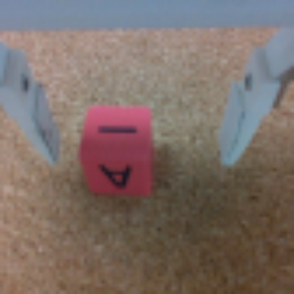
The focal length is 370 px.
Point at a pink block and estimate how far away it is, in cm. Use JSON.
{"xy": [117, 155], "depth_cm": 17.9}
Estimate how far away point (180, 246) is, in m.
0.186
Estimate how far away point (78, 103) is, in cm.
25.2
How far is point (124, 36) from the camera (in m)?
0.294
